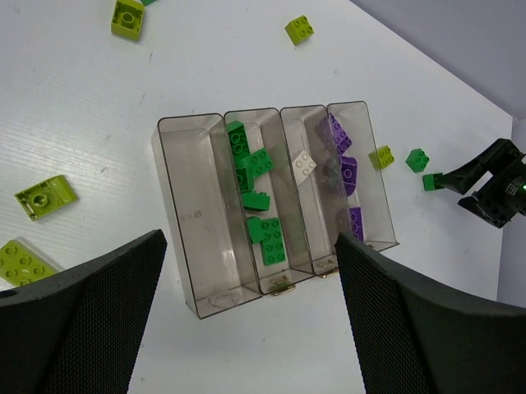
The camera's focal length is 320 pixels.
If I rotate the picture 90 degrees clockwise, is the gripper below or above the white lego near (304, 164)? Answer: Above
If you push the white lego near (304, 164) sideways from its right side, as seen from the camera, does it move toward the gripper or away from the gripper? Answer: Toward the gripper
